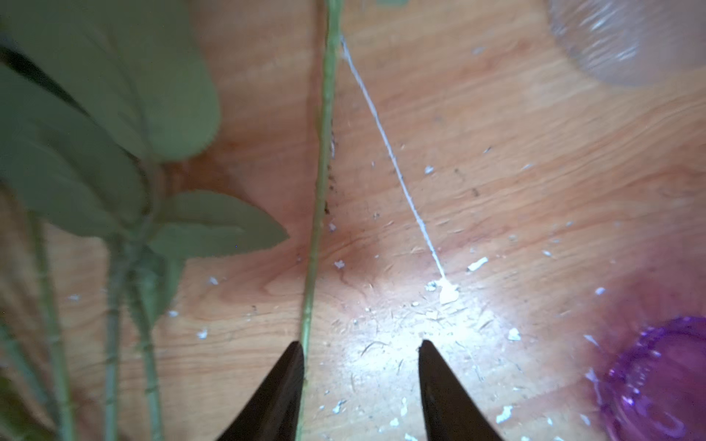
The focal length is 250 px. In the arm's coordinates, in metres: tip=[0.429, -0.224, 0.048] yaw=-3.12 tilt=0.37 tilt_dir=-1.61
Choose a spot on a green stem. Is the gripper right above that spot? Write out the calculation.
Green stem: at (67, 418)
Spot straight below the gripper: (354, 309)
Gap right in the picture: about -0.152 m
Gap up in the picture: about -0.055 m
Picture right, in the arm's axes = (cos(yaw), sin(yaw)) = (cos(-3.12), sin(-3.12)) = (-1.000, -0.022)
Picture up, in the arm's axes = (-sin(yaw), cos(yaw)) = (0.022, -1.000)
Move = gap right * picture right + gap up * picture up = -0.152 * (-1.000, -0.022) + (-0.055) * (0.022, -1.000) = (0.151, 0.058) m
New position = tip + move = (0.429, -0.224) + (0.151, 0.058) = (0.580, -0.166) m
Length of the move = sqrt(0.151^2 + 0.058^2) = 0.162 m
Lined up (within 0.02 m)? 0.162 >= 0.02, so no
